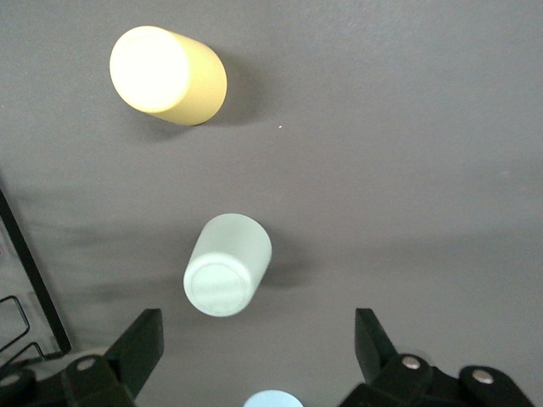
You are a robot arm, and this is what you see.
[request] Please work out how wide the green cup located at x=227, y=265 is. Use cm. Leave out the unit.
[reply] 6.3
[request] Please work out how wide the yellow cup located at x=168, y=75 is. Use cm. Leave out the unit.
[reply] 6.1
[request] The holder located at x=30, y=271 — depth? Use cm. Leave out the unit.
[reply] 34.8
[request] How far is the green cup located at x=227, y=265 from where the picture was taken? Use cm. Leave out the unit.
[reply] 25.2
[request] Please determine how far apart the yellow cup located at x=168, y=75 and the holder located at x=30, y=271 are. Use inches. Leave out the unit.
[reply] 10.9
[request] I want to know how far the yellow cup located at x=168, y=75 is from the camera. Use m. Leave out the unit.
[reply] 0.223
